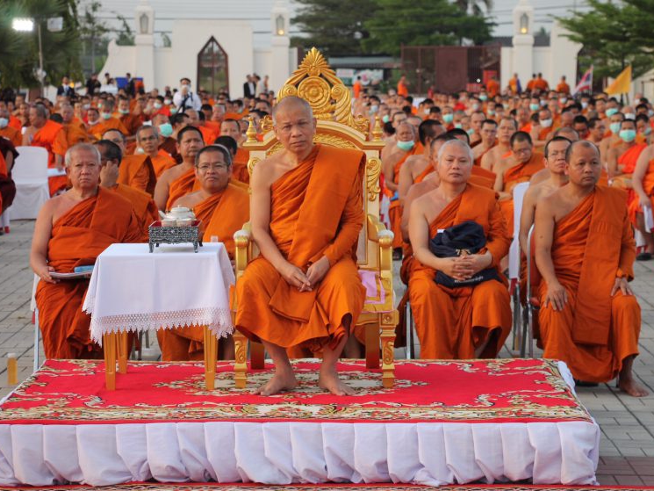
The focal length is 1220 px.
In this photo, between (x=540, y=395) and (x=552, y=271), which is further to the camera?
(x=552, y=271)

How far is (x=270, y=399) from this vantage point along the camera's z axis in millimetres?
5455

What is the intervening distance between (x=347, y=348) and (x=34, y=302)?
70.6 inches

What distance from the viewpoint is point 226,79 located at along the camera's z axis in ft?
150

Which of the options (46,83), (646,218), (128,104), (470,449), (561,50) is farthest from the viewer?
(561,50)

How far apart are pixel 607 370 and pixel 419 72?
129 feet

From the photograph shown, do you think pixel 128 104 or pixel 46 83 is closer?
pixel 128 104

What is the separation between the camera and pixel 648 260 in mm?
11731

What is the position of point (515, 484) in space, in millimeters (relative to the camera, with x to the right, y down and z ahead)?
(773, 978, 4999)

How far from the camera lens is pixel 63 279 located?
6.66 m

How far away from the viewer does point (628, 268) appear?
6757 millimetres

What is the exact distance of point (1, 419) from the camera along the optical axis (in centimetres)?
505

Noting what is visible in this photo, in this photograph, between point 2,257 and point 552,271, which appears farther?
point 2,257

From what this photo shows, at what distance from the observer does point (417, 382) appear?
19.2ft

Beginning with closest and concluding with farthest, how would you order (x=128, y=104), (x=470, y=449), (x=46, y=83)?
(x=470, y=449) → (x=128, y=104) → (x=46, y=83)

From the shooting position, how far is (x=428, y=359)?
650 centimetres

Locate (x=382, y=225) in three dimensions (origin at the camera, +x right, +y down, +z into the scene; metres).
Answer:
(0.28, -0.10, 6.28)

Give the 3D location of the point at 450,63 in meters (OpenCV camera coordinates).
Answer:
(4.53, -6.65, 44.64)

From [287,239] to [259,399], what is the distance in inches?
31.8

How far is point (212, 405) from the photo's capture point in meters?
5.31

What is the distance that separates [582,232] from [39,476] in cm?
333

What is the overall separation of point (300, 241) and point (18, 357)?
8.62 ft

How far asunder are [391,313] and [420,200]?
50.8 inches
